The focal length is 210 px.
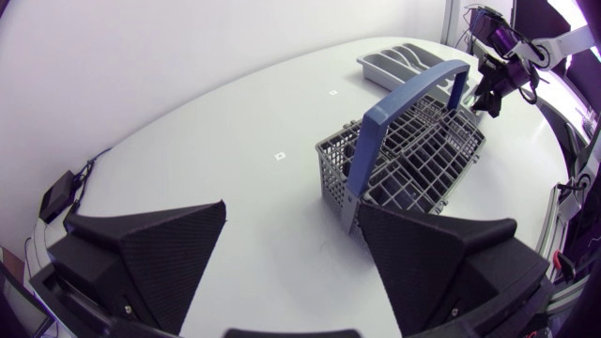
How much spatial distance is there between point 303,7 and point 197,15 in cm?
34.3

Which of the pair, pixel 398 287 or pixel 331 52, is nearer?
pixel 398 287

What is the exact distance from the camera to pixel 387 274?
70 mm

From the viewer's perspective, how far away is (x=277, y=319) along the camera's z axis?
217 mm

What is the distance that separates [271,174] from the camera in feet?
1.241

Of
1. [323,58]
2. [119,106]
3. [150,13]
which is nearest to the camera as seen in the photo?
[150,13]

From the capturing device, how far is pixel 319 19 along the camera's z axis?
0.643 metres

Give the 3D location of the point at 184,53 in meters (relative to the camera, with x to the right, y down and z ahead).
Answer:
(-0.309, -0.289, 0.509)

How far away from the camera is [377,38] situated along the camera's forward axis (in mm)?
778

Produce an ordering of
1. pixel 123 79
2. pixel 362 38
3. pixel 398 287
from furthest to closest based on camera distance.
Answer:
pixel 362 38 → pixel 123 79 → pixel 398 287

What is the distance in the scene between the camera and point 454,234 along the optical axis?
0.038m

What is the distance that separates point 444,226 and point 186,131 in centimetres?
56.0

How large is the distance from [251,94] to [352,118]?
28.6 cm

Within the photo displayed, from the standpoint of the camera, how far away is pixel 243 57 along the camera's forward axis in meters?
0.617

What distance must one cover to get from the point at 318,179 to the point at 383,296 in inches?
8.49

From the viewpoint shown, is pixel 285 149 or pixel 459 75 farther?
pixel 285 149

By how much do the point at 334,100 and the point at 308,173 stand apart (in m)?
0.218

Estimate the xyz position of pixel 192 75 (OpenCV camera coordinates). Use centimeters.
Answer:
(-30.4, -23.7, 56.8)

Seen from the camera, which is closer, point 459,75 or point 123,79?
point 459,75

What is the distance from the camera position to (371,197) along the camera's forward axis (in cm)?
18.4

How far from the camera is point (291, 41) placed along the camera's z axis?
65.7 centimetres

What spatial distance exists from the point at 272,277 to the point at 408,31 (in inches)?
47.87

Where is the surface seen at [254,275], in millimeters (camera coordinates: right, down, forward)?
(-52, 174, 263)
